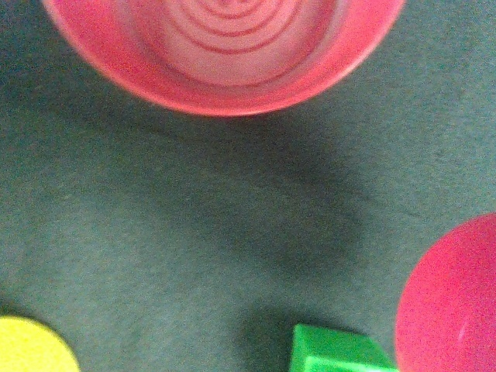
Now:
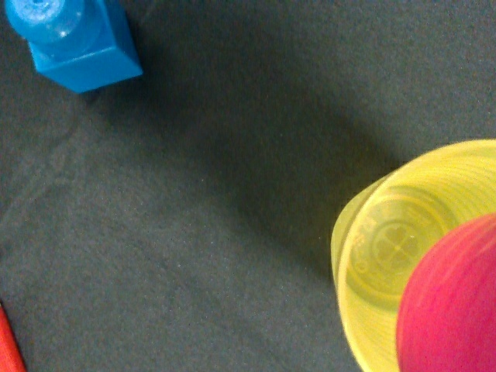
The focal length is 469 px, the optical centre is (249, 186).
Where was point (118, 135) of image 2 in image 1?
out of view
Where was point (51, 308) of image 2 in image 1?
out of view
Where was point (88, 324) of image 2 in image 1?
out of view
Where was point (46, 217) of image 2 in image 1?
out of view
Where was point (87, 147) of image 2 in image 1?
out of view
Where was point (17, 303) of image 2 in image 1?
out of view
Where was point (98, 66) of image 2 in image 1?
out of view
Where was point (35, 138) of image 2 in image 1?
out of view
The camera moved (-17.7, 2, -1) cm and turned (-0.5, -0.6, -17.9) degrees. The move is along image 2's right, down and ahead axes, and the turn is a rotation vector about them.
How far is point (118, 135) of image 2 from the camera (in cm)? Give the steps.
In image 1: out of view, so can't triangulate
Depth ~ 20.9 cm
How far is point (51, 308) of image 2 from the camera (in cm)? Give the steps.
In image 1: out of view, so can't triangulate
Depth ~ 21.0 cm
